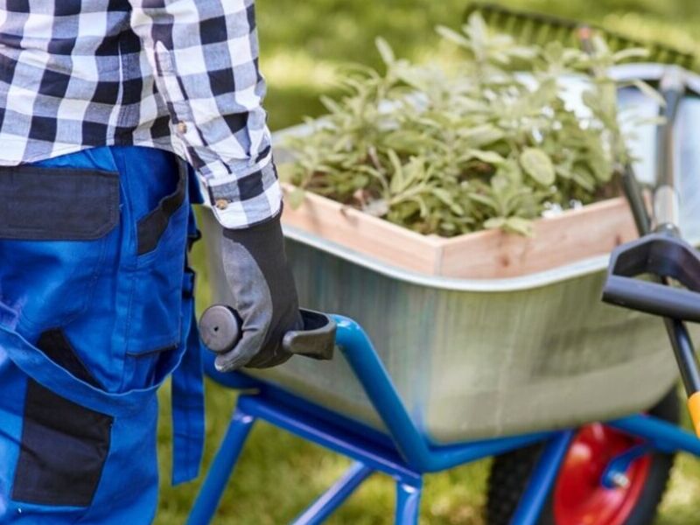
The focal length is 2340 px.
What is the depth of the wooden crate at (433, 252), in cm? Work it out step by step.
Opposite edges: (284, 223), (636, 234)
Physical size ≈ 39.7 cm
Apparent size = √((636 − 284)² + (234 − 223)²) = 352 px
Distance from the camera = focal length × physical size / apparent size = 2340 × 39.7 / 352 = 263.9 cm
